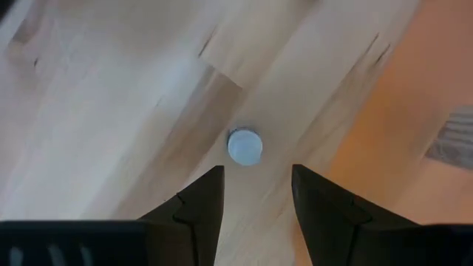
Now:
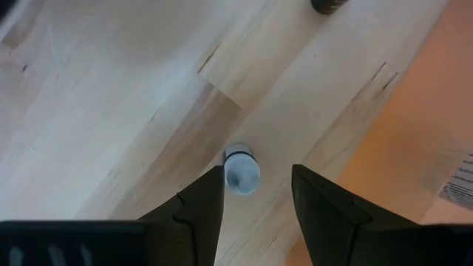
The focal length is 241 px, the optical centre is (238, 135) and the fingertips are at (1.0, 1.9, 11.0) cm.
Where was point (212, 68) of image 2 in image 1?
[211, 51]
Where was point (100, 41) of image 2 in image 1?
[103, 33]
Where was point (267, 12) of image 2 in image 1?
out of view
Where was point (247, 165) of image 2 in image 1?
[250, 139]
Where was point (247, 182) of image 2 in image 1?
[251, 154]
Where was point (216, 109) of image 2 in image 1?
[218, 91]
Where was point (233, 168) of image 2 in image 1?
[237, 142]
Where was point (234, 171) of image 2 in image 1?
[238, 145]
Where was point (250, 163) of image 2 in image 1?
[252, 137]
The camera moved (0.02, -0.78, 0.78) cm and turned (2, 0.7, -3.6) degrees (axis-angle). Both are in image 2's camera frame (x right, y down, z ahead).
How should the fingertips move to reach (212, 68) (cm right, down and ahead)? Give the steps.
In image 1: (211, 51)
Lens distortion: small
With the camera's turn undone = (211, 51) rotated by (-2, -0.7, 3.6) degrees = (213, 59)
Disparity in y = 59 - 68 = -9 px, too small to triangulate
Estimated depth: about 13.9 cm
Right of the camera = (x - centre x) * depth / focal length = (212 - 238) * 13.9 / 241 = -1.5 cm
Down from the camera = (y - centre y) * depth / focal length = (68 - 135) * 13.9 / 241 = -3.9 cm
Offset = (right, down, depth) - fingertips = (-1.5, -3.9, 13.9) - (1.0, 1.9, 11.0) = (-2.5, -5.8, 2.9) cm
Between the fingers? no
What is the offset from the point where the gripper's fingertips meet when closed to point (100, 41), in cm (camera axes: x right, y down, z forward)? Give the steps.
In image 1: (103, 33)
Lens distortion: small
With the camera's turn undone = (103, 33) rotated by (-2, -0.7, 3.6) degrees = (107, 34)
Disparity in x = 107 - 100 = 7 px, too small to triangulate
Estimated depth: about 13.3 cm
Right of the camera = (x - centre x) * depth / focal length = (100 - 238) * 13.3 / 241 = -7.6 cm
Down from the camera = (y - centre y) * depth / focal length = (41 - 135) * 13.3 / 241 = -5.2 cm
Offset = (right, down, depth) - fingertips = (-7.6, -5.2, 13.3) - (1.0, 1.9, 11.0) = (-8.6, -7.1, 2.3) cm
Between the fingers? no
